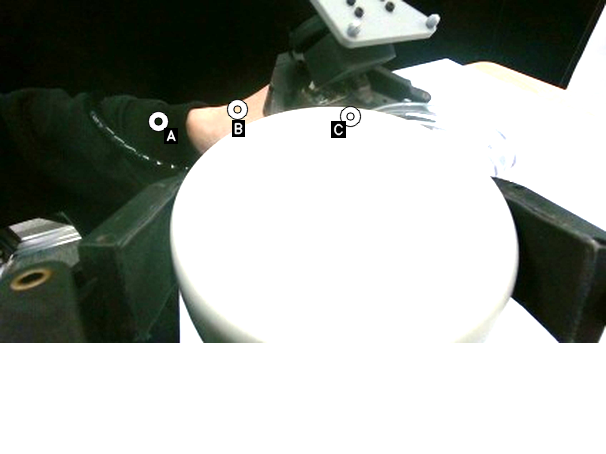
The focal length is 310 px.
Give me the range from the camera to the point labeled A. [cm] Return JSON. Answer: {"result_cm": 26.5}
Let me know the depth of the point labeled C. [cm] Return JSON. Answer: {"result_cm": 9.7}
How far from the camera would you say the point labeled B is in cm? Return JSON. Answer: {"result_cm": 24.2}
